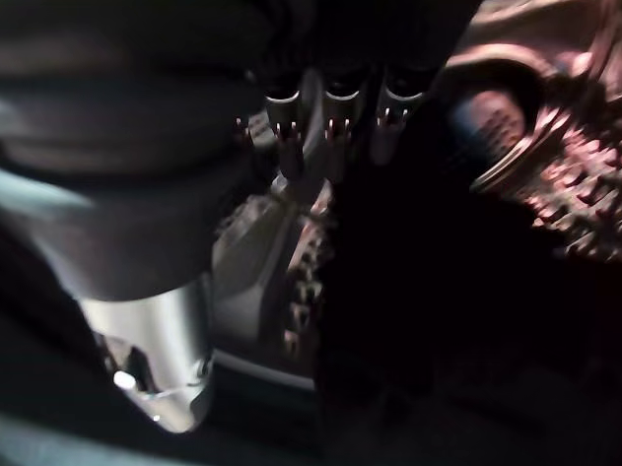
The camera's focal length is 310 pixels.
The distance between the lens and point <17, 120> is 5.4 cm.
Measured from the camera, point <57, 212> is 5.9 cm away.
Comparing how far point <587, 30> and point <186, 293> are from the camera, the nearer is point <186, 293>.
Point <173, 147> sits 6.4 cm from the camera.
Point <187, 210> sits 6.7 cm from the camera.
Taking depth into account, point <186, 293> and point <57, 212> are 3.1 cm apart.
